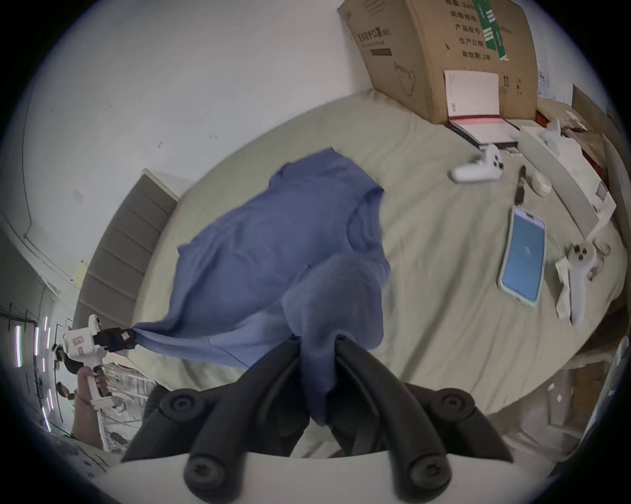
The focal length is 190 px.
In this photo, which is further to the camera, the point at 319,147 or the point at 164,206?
the point at 164,206

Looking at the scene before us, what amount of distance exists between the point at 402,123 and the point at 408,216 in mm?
356

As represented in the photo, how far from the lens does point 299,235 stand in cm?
34.4

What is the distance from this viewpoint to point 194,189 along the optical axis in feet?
3.28

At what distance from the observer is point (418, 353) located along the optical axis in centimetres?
17.8

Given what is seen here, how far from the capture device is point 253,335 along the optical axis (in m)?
0.27

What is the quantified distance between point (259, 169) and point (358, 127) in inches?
14.41

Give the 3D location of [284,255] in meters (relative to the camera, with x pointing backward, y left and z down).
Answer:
(-0.337, 0.057, 0.007)

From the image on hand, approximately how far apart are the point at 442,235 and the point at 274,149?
673 mm

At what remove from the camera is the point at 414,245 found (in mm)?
249

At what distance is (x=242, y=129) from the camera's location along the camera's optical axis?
2.818ft

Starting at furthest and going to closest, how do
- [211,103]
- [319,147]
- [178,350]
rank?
[211,103], [319,147], [178,350]

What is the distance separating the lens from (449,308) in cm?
18.6

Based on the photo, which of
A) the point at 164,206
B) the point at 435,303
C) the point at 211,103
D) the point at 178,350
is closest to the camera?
the point at 435,303

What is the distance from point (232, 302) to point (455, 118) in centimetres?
72.3

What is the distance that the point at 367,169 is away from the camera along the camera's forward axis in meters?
0.37

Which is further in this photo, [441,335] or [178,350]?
[178,350]

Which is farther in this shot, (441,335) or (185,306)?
(185,306)

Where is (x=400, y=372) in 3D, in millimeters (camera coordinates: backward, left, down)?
(-176, -100, 142)

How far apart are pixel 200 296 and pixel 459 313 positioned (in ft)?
1.65

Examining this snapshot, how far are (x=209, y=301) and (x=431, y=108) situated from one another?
0.75 metres

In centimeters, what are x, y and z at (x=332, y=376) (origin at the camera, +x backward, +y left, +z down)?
(-7.7, -0.8, 6.0)

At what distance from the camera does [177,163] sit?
94.5cm
